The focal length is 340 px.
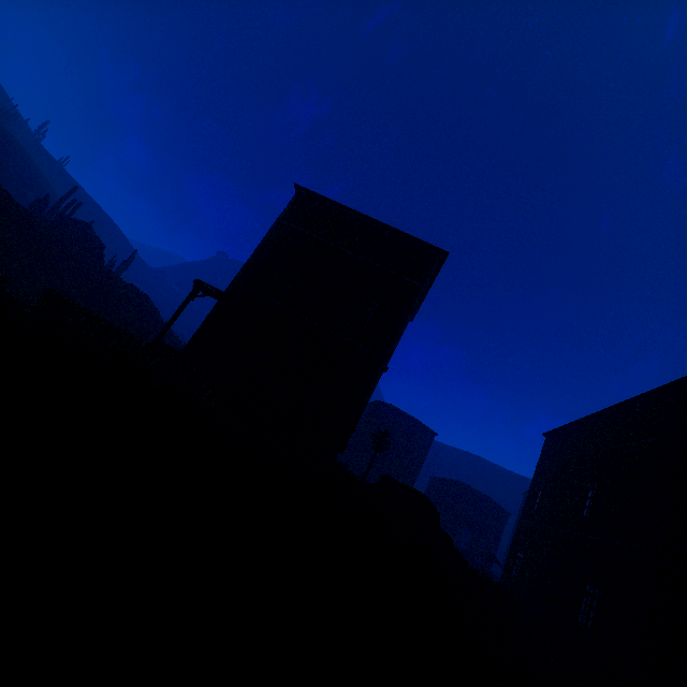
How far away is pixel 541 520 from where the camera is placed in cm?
1925

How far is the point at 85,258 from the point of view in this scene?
28500 millimetres

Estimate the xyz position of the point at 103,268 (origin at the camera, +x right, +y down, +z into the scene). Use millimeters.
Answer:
(-20528, -6383, 29391)

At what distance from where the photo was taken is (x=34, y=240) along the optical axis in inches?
941

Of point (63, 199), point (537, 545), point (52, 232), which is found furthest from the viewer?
point (63, 199)

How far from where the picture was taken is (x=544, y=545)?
57.9 ft

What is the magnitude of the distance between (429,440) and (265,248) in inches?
1304

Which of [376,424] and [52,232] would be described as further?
[376,424]

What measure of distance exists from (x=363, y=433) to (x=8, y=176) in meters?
55.8

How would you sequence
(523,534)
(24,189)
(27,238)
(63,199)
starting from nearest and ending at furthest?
(523,534) < (27,238) < (63,199) < (24,189)

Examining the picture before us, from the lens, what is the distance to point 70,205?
35.5 m

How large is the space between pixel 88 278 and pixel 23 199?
107 ft

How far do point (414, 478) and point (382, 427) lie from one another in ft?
22.5

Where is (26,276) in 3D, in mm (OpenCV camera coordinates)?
(-20186, -4269, 21859)

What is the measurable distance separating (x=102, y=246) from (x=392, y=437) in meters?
37.6

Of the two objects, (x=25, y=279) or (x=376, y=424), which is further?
(x=376, y=424)

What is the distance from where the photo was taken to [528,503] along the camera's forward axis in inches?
867

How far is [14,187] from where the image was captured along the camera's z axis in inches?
1764

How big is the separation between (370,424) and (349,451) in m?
4.53

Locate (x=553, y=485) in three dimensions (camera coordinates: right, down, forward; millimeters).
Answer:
(12028, 8152, 19688)

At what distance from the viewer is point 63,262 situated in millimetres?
25625

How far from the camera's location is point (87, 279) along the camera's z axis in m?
26.8

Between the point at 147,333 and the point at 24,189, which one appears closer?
the point at 147,333
